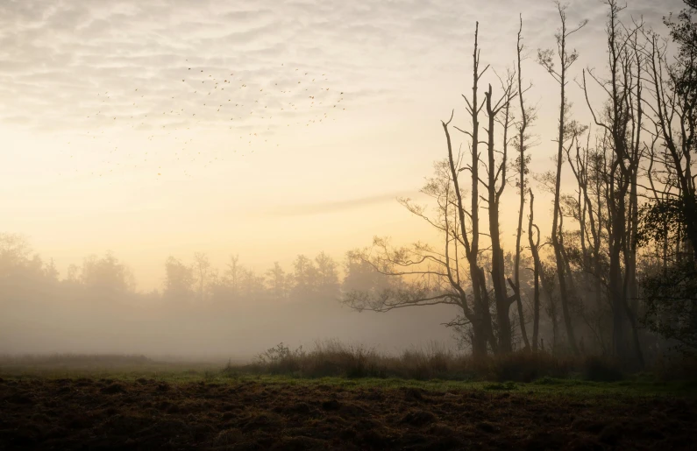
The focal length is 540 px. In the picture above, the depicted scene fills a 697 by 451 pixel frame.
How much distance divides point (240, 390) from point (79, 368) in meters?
16.9

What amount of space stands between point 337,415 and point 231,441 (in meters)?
2.38

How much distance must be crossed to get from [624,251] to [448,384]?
14079mm

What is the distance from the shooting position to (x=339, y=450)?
329 inches

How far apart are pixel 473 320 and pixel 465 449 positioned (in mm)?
21298

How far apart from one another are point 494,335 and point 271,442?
71.4 ft

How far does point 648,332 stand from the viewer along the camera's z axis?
117ft

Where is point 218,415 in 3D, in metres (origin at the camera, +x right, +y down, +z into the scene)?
(-2.51, 3.68, 10.55)

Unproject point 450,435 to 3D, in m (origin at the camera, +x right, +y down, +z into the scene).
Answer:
(1.68, 3.47, 8.98)

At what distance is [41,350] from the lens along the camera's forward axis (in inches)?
2670

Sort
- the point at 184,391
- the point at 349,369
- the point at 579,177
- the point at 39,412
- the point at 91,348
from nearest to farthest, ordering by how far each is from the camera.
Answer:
the point at 39,412, the point at 184,391, the point at 349,369, the point at 579,177, the point at 91,348

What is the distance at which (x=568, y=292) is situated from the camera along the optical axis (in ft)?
121

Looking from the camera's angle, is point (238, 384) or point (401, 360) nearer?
point (238, 384)

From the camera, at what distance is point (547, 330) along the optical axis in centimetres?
6041

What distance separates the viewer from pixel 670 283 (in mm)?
16328

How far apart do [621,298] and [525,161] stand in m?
9.04

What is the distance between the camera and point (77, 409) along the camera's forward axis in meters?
10.5

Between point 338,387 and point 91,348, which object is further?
point 91,348

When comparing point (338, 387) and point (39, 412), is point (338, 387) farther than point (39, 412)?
Yes

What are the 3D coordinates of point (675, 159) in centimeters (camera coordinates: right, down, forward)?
(1165, -234, 1941)

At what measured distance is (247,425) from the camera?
379 inches

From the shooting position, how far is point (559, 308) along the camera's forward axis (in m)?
47.8

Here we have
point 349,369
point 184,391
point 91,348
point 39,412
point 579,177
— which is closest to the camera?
point 39,412
